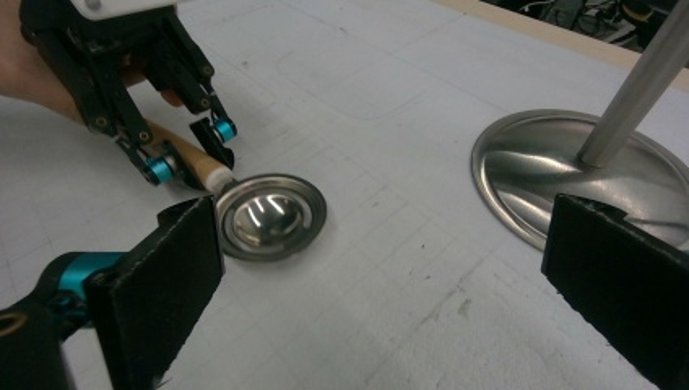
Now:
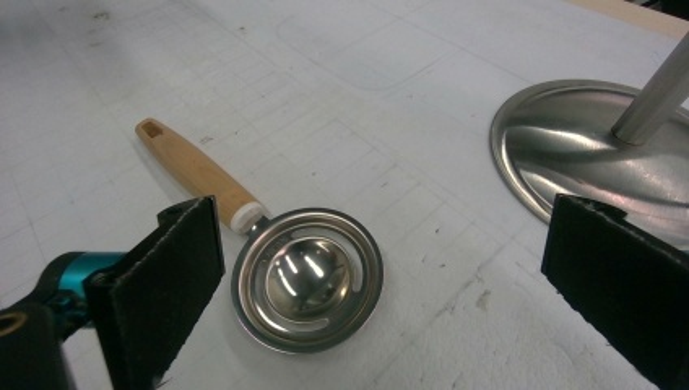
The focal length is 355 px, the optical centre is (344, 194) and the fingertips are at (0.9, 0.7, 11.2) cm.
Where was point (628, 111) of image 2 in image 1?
[591, 134]
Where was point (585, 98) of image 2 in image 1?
[556, 126]
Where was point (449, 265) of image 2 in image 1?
[433, 277]
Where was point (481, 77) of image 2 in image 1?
[464, 107]
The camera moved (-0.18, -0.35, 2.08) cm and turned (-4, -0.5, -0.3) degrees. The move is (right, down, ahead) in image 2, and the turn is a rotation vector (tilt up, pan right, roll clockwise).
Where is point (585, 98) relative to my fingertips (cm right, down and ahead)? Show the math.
Match in image 1: (556, 126)
Lens distortion: small
With the camera's turn undone = (556, 126) rotated by (4, 0.5, 0.3) degrees = (564, 101)
Shift in x = 564 - 585 = -21 px
Pixels from centre = 564 - 344 = 220 px
Depth = (focal length * move right - pixels from centre * move ahead) / shift = (355 * (-0.18) - 220 * 2.08) / (-21) = (-63.9 - 457.6) / (-21) = -521.5 / (-21) = 24.8 cm
Right of the camera ~ 17.1 cm
Down from the camera ~ -6.8 cm
From the fingertips = (right, down, depth) - fingertips = (17.1, -6.8, 24.8) - (0.9, 0.7, 11.2) = (16.2, -7.5, 13.6) cm
Would closing now pinch that exact spot? no
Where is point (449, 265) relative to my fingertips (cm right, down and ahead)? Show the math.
Match in image 1: (433, 277)
Lens distortion: small
With the camera's turn undone = (433, 277) rotated by (4, 0.5, 0.3) degrees = (435, 252)
Shift in x = 435 - 449 = -14 px
Pixels from centre = 435 - 344 = 91 px
Depth = (focal length * move right - pixels from centre * move ahead) / shift = (355 * (-0.18) - 91 * 2.08) / (-14) = (-63.9 - 189.28) / (-14) = -253.18 / (-14) = 18.1 cm
Right of the camera = (x - centre x) * depth / focal length = (449 - 344) * 18.1 / 355 = 5.4 cm
Down from the camera = (y - centre y) * depth / focal length = (265 - 194) * 18.1 / 355 = 3.6 cm
From the fingertips = (right, down, depth) - fingertips = (5.4, 3.6, 18.1) - (0.9, 0.7, 11.2) = (4.5, 2.9, 6.9) cm
Would closing now pinch that exact spot? no
